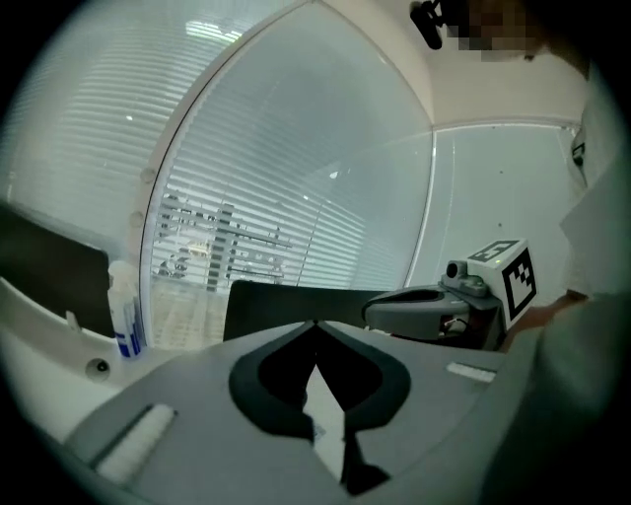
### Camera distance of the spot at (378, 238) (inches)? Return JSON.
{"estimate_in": 24}

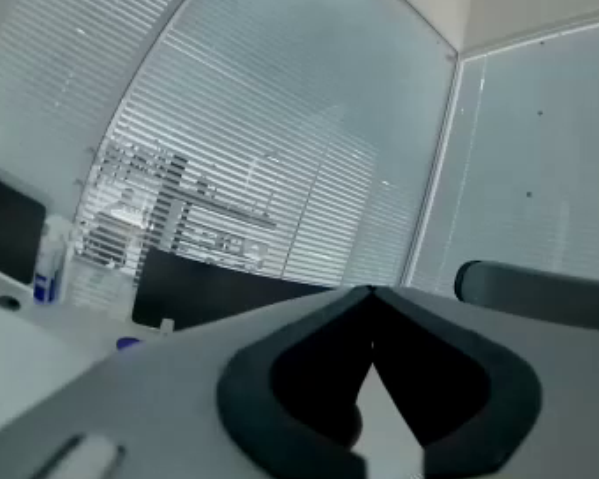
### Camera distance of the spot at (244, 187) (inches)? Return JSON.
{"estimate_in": 32}

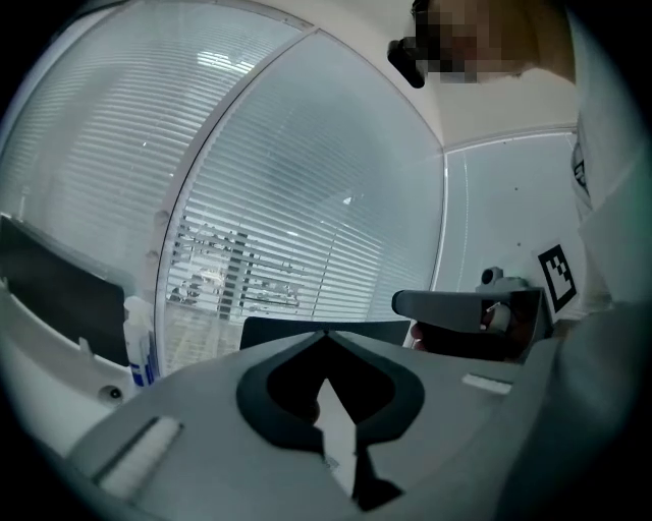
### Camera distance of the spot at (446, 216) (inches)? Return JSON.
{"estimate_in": 33}

